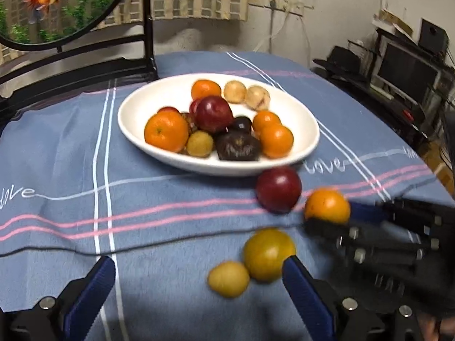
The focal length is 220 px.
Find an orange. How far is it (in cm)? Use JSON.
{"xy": [327, 205], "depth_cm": 15.6}
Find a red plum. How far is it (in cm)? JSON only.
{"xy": [279, 189], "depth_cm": 17.5}
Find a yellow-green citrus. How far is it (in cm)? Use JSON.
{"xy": [269, 254], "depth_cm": 13.5}
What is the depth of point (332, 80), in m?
0.95
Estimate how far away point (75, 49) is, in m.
0.29
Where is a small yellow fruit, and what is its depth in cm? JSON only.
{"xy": [229, 279], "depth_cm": 13.5}
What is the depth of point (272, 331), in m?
0.12
